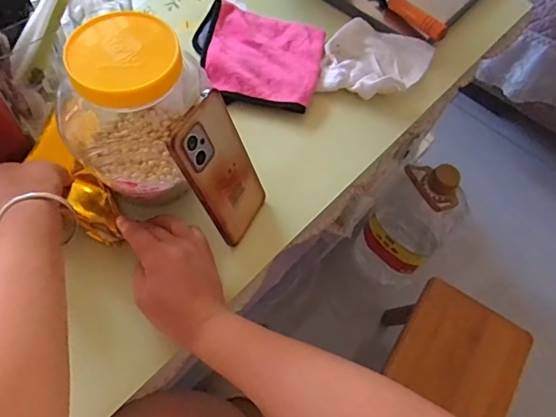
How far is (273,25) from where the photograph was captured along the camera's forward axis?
2.152ft

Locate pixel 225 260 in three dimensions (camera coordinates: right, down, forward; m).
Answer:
(-0.058, 0.055, 0.500)

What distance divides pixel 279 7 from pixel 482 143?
2.501ft

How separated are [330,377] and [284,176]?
25.9cm

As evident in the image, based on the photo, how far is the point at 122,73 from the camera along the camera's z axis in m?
0.37

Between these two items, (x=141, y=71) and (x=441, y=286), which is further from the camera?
(x=441, y=286)

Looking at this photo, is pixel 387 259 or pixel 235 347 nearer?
pixel 235 347

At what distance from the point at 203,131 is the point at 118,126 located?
0.16 meters

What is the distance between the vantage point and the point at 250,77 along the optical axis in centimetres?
60.5

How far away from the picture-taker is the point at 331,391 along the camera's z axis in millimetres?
365

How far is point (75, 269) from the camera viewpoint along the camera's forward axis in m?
0.47

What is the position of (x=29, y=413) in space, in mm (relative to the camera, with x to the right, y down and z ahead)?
(-145, 118, 268)

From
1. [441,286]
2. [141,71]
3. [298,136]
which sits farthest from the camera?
[441,286]

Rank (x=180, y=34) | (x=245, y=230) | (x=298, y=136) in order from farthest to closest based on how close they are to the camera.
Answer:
(x=180, y=34)
(x=298, y=136)
(x=245, y=230)

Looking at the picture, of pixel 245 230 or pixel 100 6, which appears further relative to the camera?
pixel 100 6

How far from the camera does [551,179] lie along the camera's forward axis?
118.3 cm

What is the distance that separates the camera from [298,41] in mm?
636

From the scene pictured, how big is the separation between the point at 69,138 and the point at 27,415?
9.68 inches

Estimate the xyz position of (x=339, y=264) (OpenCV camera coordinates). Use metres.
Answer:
(0.134, 0.124, 1.067)

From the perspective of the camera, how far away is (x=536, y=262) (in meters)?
1.21

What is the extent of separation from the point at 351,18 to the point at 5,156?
49.6cm

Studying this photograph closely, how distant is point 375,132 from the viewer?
59.8 centimetres

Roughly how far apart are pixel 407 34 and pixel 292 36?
0.17 metres
